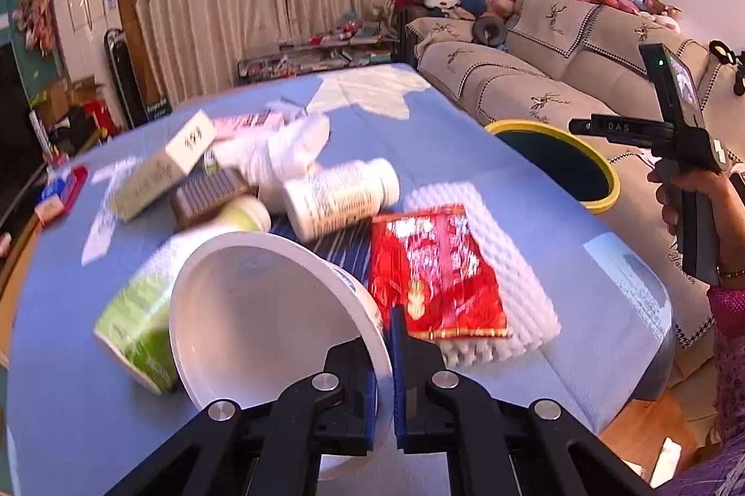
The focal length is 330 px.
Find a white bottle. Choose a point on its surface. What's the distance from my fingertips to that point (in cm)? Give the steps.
Where the fingertips would meet: pixel (377, 323), depth ≈ 13.1 cm
White bottle: pixel (341, 199), depth ≈ 23.6 cm
Forward = object depth − fingertip depth = 23.6 − 13.1 = 10.5 cm
Right of the fingertips ≈ -2.6 cm
Down from the fingertips ≈ -6.3 cm
Straight-line distance = √(forward² + right² + down²) = √(10.5² + (-2.6)² + (-6.3)²) = 12.5 cm
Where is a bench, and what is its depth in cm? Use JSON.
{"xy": [568, 378], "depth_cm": 17.2}
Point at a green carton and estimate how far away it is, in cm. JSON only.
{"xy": [140, 330], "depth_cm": 13.6}
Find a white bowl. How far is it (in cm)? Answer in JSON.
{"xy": [253, 314], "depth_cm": 12.4}
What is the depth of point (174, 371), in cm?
15.4
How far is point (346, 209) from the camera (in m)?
0.239
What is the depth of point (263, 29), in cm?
232.0
